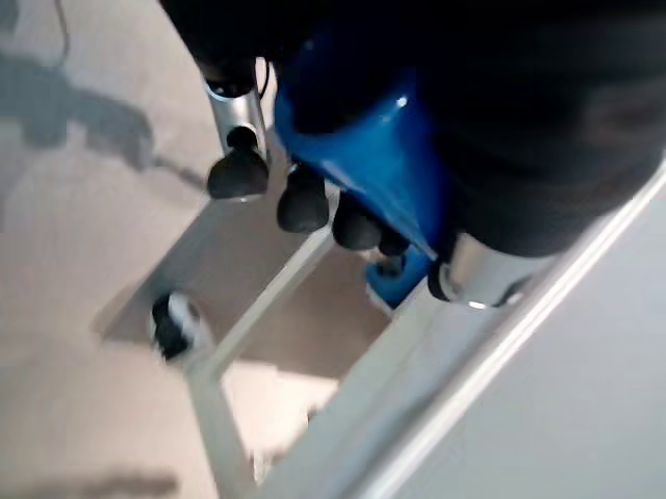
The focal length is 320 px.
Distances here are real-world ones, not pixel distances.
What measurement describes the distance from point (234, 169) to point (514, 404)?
17.3cm

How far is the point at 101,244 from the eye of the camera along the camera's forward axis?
502mm

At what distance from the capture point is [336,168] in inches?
2.81

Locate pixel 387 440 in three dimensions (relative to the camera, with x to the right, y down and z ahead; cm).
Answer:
(2.4, 9.0, 16.9)

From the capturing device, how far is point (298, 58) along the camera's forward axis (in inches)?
2.69

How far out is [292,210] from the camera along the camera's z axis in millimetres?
108

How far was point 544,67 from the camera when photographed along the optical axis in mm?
40

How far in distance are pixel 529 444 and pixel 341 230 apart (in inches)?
5.89

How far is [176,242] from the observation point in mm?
557

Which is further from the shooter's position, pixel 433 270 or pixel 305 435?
pixel 305 435

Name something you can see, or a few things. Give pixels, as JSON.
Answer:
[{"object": "blue handle", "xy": [364, 134]}]

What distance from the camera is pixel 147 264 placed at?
55.5cm

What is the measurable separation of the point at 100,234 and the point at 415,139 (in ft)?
1.876

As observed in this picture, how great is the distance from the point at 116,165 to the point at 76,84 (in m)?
0.101

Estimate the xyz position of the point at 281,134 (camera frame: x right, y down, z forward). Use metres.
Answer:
(-0.014, -0.031, 0.075)

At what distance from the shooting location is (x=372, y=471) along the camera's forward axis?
0.166m

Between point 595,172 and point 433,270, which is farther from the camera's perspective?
point 433,270

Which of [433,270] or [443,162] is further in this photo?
[433,270]
